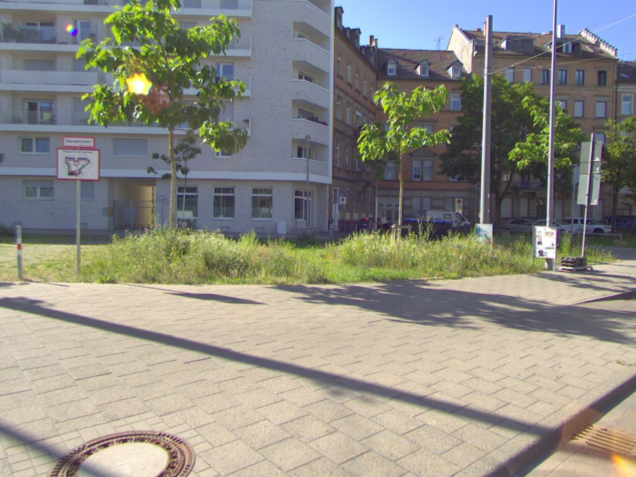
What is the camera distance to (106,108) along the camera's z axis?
32.9 ft

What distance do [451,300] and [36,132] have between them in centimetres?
3482

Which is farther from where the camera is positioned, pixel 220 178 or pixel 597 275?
pixel 220 178

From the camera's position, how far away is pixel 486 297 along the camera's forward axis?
8.38 m

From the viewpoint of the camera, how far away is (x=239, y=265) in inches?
391

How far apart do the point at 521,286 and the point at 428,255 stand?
2813 mm

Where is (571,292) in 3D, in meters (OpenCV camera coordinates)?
(5.11, 1.05, 9.52)

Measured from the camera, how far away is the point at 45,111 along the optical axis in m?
32.4

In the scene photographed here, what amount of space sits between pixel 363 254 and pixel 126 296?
6977mm

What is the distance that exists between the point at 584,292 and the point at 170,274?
827 centimetres

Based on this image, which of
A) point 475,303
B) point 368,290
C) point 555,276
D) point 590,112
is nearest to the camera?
point 475,303

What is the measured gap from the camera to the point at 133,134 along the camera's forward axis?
33.4 metres

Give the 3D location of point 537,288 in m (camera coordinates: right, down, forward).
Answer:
(4.52, 0.99, 9.70)

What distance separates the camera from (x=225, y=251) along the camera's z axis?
10.4 metres

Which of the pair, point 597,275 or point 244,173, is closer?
point 597,275

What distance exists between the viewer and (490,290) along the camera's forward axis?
9.16 meters

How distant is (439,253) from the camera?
1241cm

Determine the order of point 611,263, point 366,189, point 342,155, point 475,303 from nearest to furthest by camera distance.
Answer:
point 475,303, point 611,263, point 342,155, point 366,189

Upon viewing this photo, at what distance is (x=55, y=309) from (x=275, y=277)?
4.16 meters

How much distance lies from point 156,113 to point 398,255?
657 centimetres

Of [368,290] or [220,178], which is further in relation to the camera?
[220,178]

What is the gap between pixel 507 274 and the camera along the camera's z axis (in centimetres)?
1158

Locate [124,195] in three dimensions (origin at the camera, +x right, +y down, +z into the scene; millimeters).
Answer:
(-15584, -3315, 37348)
